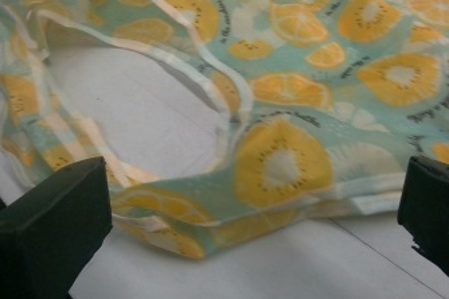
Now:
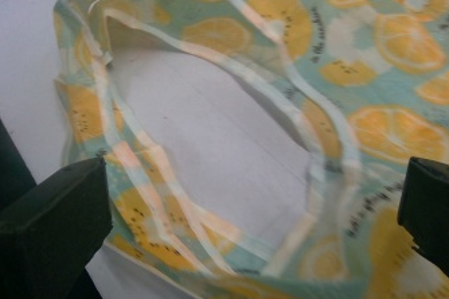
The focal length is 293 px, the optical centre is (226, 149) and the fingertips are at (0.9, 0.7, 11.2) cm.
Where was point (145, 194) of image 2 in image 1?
[72, 149]
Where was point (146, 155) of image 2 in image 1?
[77, 124]
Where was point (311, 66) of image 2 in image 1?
[220, 46]
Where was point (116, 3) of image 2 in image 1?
[50, 6]
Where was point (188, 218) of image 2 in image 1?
[113, 170]
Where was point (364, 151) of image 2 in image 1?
[257, 101]
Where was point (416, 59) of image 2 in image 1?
[302, 35]
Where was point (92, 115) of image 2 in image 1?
[28, 99]
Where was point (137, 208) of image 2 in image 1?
[63, 157]
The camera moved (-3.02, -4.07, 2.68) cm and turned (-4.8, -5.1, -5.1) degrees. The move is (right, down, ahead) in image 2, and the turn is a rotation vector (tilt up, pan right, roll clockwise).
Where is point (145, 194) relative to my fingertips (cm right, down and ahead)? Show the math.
In image 1: (72, 149)
Lens distortion: small
With the camera's turn undone = (72, 149) rotated by (4.8, 5.1, 5.1) degrees = (105, 113)
Parallax in y = 113 − 194 = -81 px
Pixels from centre = 113 − 149 = -36 px
Depth = (focal length × move down − pixels from centre × move ahead) / parallax = (293 × (-4.07) − (-36) × 2.68) / (-81) = (-1192.51 − (-96.48)) / (-81) = -1096.03 / (-81) = 13.5 cm
Right of the camera = (x − centre x) × depth / focal length = (145 − 226) × 13.5 / 293 = -3.7 cm
Down from the camera = (y − centre y) × depth / focal length = (194 − 149) × 13.5 / 293 = 2.1 cm
From the fingertips = (right, down, depth) − fingertips = (-3.7, 2.1, 13.5) − (0.9, 0.7, 11.2) = (-4.6, 1.4, 2.3) cm
Between the fingers? no
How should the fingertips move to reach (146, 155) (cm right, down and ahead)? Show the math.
In image 1: (77, 124)
Lens distortion: small
With the camera's turn undone = (77, 124) rotated by (4.8, 5.1, 5.1) degrees = (111, 89)
Parallax in y = 89 − 155 = -66 px
Pixels from centre = 89 − 149 = -60 px
Depth = (focal length × move down − pixels from centre × move ahead) / parallax = (293 × (-4.07) − (-60) × 2.68) / (-66) = (-1192.51 − (-160.8)) / (-66) = -1031.71 / (-66) = 15.6 cm
Right of the camera = (x − centre x) × depth / focal length = (146 − 226) × 15.6 / 293 = -4.3 cm
Down from the camera = (y − centre y) × depth / focal length = (155 − 149) × 15.6 / 293 = 0.3 cm
From the fingertips = (right, down, depth) − fingertips = (-4.3, 0.3, 15.6) − (0.9, 0.7, 11.2) = (-5.2, -0.4, 4.4) cm
Between the fingers? no
